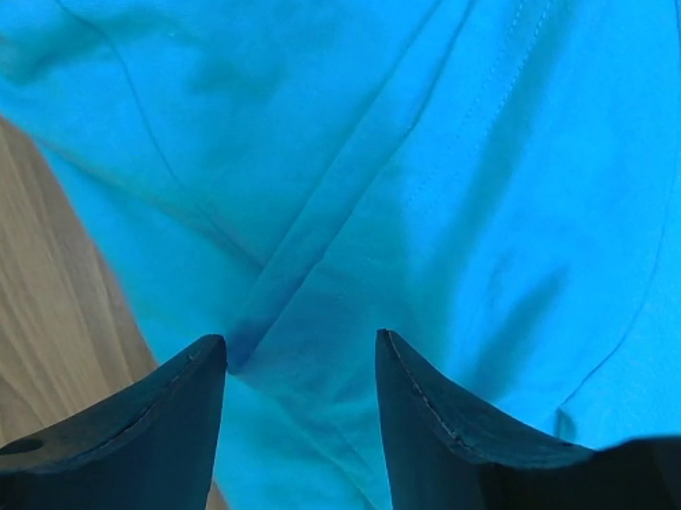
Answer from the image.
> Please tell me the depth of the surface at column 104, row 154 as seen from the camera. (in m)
It's 0.129 meters away.
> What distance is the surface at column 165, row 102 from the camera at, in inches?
I'd say 5.0 inches.
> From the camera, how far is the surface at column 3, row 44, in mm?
Depth: 114 millimeters.
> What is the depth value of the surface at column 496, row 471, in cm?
Roughly 5.0 centimeters.
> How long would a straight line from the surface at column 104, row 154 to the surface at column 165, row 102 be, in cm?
Close to 2.0 centimeters.
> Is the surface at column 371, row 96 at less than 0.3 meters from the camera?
Yes
